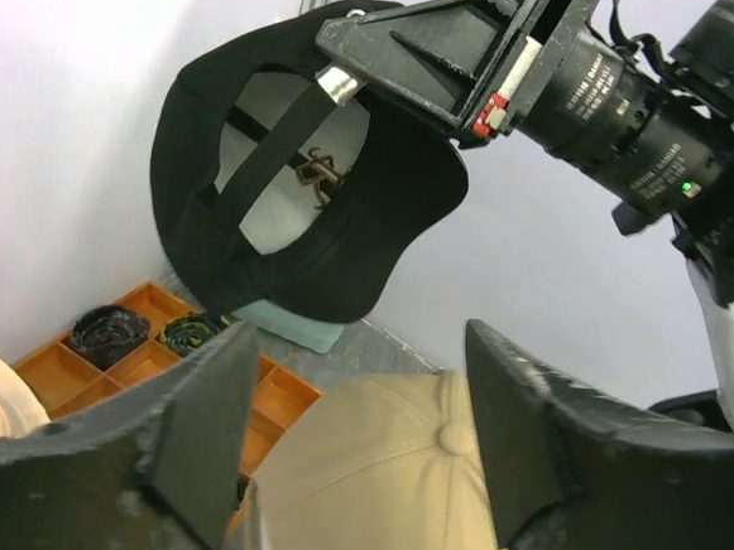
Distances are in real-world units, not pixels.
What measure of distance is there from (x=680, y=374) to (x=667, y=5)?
53.6 cm

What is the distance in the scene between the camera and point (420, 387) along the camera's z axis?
283mm

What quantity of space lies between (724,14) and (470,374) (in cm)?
21.6

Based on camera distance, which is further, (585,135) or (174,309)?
(174,309)

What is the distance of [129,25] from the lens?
50.9cm

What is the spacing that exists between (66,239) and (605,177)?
0.599 metres

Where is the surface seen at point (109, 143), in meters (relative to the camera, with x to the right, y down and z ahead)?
(-0.304, -0.155, 0.573)

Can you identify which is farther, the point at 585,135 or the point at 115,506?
the point at 585,135

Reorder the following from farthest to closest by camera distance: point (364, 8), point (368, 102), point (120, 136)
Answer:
1. point (120, 136)
2. point (368, 102)
3. point (364, 8)

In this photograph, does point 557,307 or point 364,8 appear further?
point 557,307

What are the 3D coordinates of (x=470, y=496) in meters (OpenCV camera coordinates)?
(0.048, 0.104, 0.232)

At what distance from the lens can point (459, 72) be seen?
23.1cm

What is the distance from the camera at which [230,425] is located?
0.119 metres

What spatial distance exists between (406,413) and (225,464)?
0.541 feet

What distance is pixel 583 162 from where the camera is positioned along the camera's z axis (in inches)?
9.99

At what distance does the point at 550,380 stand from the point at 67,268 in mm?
674

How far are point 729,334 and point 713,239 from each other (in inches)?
3.55

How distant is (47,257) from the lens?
0.586m

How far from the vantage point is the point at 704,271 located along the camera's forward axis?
282mm

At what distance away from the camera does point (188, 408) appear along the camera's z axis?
9.1 cm

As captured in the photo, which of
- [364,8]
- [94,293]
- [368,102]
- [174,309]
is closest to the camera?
[364,8]

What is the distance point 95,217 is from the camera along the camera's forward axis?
0.619 m

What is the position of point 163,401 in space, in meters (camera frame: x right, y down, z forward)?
(-0.036, 0.022, 0.086)
